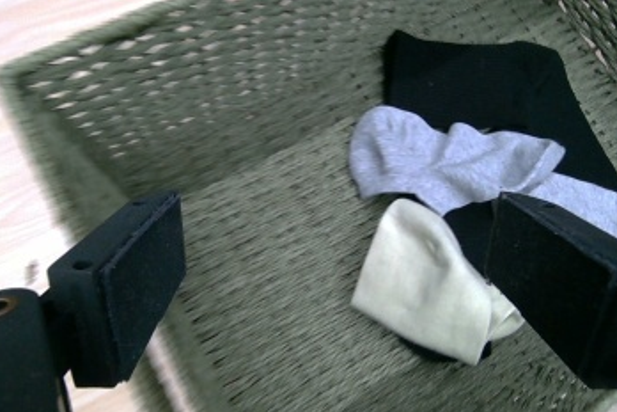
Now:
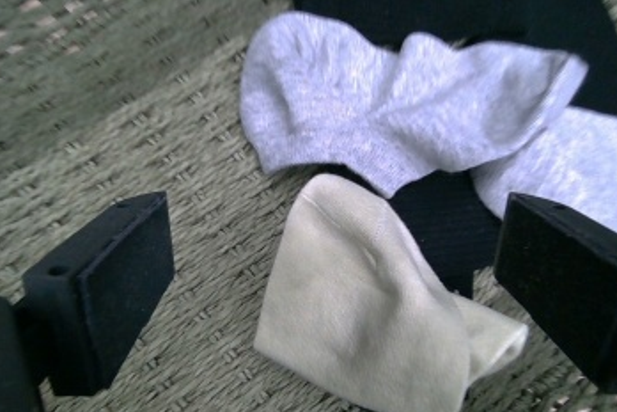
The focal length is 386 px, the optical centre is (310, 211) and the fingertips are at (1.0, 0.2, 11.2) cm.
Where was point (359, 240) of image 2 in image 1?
[425, 235]
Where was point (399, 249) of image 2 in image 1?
[450, 242]
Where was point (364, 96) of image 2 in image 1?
[426, 156]
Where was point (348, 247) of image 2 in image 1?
[417, 241]
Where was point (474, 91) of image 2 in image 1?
[494, 158]
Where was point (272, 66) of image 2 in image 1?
[374, 134]
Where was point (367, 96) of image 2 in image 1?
[428, 156]
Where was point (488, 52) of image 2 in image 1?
[504, 136]
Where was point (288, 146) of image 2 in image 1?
[380, 181]
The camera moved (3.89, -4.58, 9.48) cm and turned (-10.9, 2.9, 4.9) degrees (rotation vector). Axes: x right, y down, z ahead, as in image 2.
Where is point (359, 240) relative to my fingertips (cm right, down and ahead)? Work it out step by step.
Match in image 1: (425, 235)
Lens distortion: small
With the camera's turn undone = (425, 235) rotated by (10.9, -2.9, -4.9) degrees = (403, 152)
Shift in y = 152 - 240 = -88 px
Pixels from centre = 152 - 211 = -59 px
Depth = (focal length * move down - pixels from centre * move ahead) / shift = (386 * (-4.58) - (-59) * 9.48) / (-88) = (-1767.88 - (-559.32)) / (-88) = -1208.56 / (-88) = 13.7 cm
Right of the camera = (x - centre x) * depth / focal length = (359 - 310) * 13.7 / 386 = 1.7 cm
Down from the camera = (y - centre y) * depth / focal length = (240 - 211) * 13.7 / 386 = 1.0 cm
Offset = (right, down, depth) - fingertips = (1.7, 1.0, 13.7) - (1.0, 0.2, 11.2) = (0.7, 0.8, 2.5) cm
Between the fingers? no
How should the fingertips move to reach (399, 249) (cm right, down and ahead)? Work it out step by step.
Match in image 1: (450, 242)
Lens distortion: small
With the camera's turn undone = (450, 242) rotated by (10.9, -2.9, -4.9) degrees = (428, 157)
Shift in y = 157 - 249 = -92 px
Pixels from centre = 157 - 211 = -54 px
Depth = (focal length * move down - pixels from centre * move ahead) / shift = (386 * (-4.58) - (-54) * 9.48) / (-92) = (-1767.88 - (-511.92)) / (-92) = -1255.96 / (-92) = 13.7 cm
Right of the camera = (x - centre x) * depth / focal length = (399 - 310) * 13.7 / 386 = 3.2 cm
Down from the camera = (y - centre y) * depth / focal length = (249 - 211) * 13.7 / 386 = 1.3 cm
Offset = (right, down, depth) - fingertips = (3.2, 1.3, 13.7) - (1.0, 0.2, 11.2) = (2.2, 1.1, 2.5) cm
Between the fingers? no
